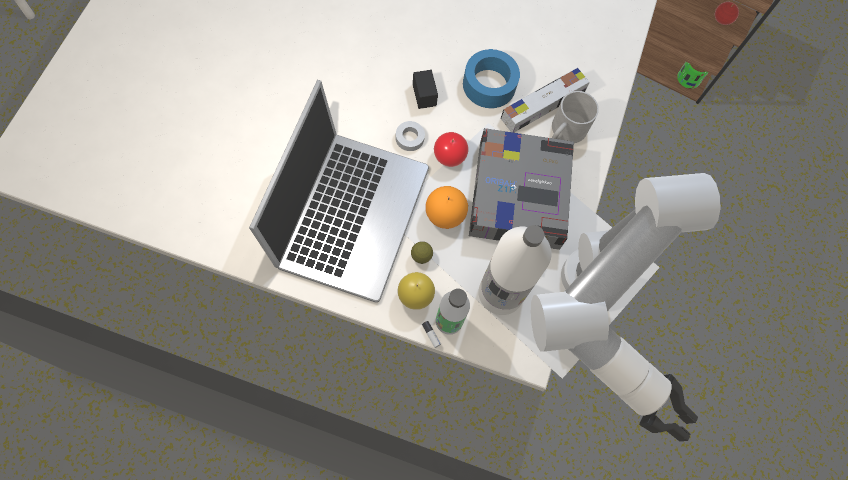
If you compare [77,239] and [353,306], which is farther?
[77,239]

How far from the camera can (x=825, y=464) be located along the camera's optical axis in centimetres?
205.3

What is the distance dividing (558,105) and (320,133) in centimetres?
51.3

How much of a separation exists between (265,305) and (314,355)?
212mm

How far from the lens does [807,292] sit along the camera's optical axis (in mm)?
2238

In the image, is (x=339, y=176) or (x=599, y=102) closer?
(x=339, y=176)

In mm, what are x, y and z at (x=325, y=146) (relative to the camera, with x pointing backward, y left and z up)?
(-1409, 194, 184)

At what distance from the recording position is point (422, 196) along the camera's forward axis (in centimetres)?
143.1

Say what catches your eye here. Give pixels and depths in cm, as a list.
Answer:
- box [425,89]: 146.6 cm

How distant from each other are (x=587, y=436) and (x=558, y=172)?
38.02 inches

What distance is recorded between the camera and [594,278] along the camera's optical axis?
37.68 inches

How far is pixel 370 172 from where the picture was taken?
1430 millimetres

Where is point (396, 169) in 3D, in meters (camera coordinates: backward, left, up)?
(-1.436, 0.055, 0.142)

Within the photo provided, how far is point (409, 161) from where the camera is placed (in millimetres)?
1444

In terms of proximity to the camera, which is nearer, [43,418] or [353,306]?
[353,306]

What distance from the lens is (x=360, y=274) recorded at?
53.29 inches

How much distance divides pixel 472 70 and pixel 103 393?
1369 mm

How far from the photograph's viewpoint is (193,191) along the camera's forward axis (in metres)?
1.406
